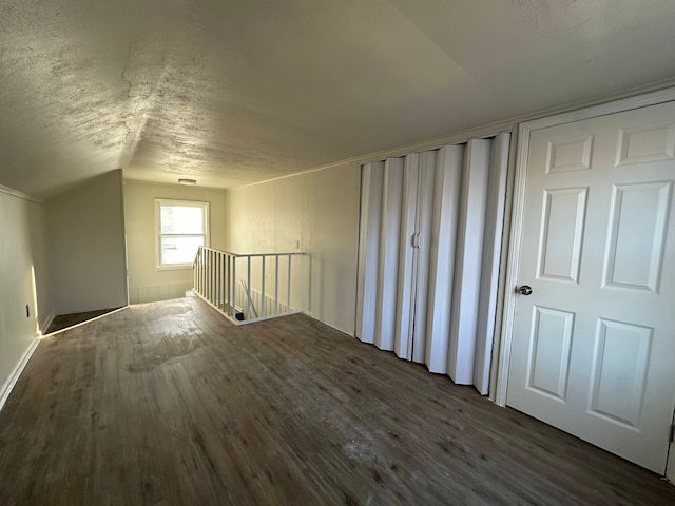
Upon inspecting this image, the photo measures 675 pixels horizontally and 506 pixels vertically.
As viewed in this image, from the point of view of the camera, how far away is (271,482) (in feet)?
4.96

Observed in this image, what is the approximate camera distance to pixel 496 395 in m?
2.26

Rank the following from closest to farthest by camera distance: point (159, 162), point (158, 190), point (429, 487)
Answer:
point (429, 487), point (159, 162), point (158, 190)

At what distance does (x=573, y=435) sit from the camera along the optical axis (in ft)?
6.27

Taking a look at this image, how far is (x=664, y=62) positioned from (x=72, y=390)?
4201 millimetres

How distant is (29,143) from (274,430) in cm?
241

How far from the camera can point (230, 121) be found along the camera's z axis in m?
2.18

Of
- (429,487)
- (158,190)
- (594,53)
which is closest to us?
(594,53)

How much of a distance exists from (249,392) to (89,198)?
388 centimetres

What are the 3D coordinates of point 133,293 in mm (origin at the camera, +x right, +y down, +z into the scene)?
(-4121, 820, 5805)

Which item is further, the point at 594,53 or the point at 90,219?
the point at 90,219

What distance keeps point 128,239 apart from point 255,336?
4064 millimetres

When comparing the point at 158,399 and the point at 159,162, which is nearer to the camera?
the point at 158,399

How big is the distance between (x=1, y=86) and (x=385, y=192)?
2.63m

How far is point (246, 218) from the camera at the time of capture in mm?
5945

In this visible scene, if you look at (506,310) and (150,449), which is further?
(506,310)

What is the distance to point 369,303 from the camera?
3.28m

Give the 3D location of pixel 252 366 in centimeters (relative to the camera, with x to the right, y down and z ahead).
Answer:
(-80, 107, 271)

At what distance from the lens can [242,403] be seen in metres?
2.15

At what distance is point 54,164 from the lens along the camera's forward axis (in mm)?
2473

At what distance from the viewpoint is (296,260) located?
4.50 metres

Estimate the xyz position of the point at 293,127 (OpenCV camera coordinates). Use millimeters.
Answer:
(-349, -1005, 2293)

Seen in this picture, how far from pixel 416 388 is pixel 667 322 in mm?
1620
